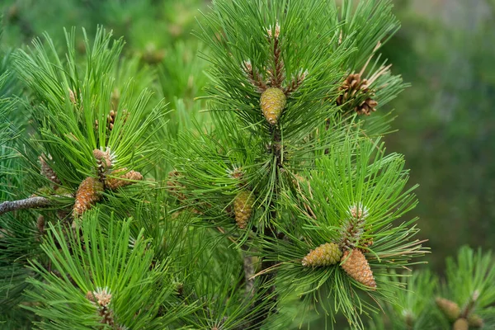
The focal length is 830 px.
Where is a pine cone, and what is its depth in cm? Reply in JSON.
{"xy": [357, 93], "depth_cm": 120.1}
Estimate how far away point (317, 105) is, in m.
1.075
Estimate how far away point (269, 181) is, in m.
1.049
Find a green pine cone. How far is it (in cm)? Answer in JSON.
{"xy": [322, 256], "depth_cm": 102.5}
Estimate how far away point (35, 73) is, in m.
1.078
